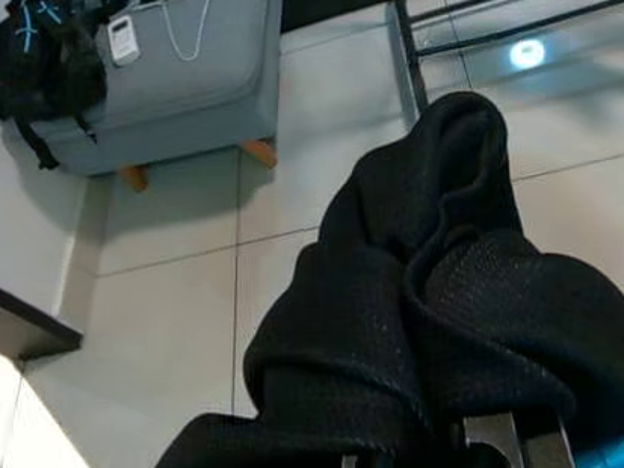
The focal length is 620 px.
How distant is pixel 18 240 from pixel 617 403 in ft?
4.096

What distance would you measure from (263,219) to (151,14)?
0.451 m

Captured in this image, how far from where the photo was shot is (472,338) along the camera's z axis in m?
0.075

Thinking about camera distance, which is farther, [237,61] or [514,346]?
[237,61]

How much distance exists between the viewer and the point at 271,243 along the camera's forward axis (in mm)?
1246

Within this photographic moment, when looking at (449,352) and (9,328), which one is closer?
(449,352)

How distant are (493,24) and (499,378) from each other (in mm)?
1436

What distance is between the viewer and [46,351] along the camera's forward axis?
1.272 m

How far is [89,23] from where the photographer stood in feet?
3.710

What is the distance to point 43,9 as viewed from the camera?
3.514ft

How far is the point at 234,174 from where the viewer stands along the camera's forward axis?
136.1cm

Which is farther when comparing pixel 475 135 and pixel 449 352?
pixel 475 135

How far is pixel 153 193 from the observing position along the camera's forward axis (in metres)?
1.409

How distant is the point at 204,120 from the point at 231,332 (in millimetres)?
397

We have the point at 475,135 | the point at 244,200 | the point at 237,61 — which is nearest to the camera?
the point at 475,135

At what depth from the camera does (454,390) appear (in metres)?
0.073

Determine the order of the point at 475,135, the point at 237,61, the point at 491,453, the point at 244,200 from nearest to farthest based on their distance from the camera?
1. the point at 491,453
2. the point at 475,135
3. the point at 237,61
4. the point at 244,200

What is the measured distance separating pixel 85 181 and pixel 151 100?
388 mm

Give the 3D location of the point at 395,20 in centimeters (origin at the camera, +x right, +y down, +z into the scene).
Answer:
(20.0, -51.5, 144.2)

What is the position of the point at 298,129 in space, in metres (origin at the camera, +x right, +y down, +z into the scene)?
(-0.029, -0.234, 1.368)

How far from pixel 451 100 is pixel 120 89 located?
1048 millimetres

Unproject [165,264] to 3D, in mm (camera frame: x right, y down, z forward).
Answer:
(-299, 62, 1303)

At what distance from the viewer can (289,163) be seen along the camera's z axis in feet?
4.362
